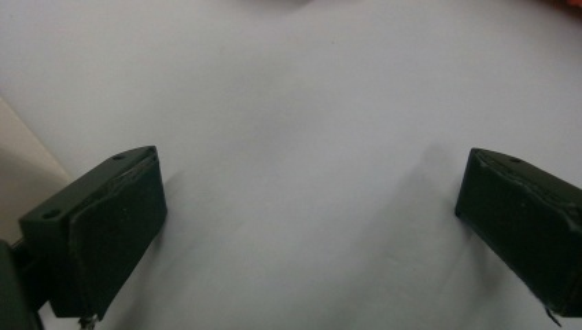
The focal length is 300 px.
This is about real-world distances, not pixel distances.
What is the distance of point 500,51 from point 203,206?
0.141m

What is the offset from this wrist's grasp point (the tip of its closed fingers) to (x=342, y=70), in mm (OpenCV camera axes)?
(12, -46, 13)

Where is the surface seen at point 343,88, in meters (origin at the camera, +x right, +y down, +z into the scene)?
(0.022, -0.031, 0.121)

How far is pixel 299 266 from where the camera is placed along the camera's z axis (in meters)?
0.092

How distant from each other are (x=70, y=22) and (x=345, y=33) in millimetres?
120

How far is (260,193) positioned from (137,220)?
0.130 ft

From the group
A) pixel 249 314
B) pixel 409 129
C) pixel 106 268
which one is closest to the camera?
pixel 106 268

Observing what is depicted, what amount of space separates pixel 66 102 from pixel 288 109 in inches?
3.37

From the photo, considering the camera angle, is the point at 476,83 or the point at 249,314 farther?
the point at 476,83

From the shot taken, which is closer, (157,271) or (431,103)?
(157,271)

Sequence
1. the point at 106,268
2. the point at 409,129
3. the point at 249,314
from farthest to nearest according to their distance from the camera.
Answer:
1. the point at 409,129
2. the point at 249,314
3. the point at 106,268

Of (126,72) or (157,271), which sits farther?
(126,72)

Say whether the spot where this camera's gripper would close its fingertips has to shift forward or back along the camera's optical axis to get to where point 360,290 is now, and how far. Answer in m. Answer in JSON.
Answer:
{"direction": "back", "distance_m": 0.023}

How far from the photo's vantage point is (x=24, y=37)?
4.86 inches

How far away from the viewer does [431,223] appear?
0.324 ft

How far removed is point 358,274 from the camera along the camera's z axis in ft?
0.301

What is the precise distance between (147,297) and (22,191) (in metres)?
0.054

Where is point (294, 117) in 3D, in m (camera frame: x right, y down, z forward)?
(0.002, -0.018, 0.115)

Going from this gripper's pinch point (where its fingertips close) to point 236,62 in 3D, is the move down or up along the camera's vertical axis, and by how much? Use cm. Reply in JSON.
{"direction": "up", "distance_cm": 4.9}

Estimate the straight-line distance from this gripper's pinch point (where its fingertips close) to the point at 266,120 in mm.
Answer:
30

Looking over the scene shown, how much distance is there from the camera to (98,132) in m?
0.107

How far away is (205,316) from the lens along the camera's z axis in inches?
3.29

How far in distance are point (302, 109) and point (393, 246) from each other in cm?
6.0

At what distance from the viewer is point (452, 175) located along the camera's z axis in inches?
4.21

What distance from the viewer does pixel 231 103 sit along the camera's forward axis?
11.6cm

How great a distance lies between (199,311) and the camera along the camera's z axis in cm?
8.6

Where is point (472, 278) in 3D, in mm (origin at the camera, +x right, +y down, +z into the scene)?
(57, 36, 92)
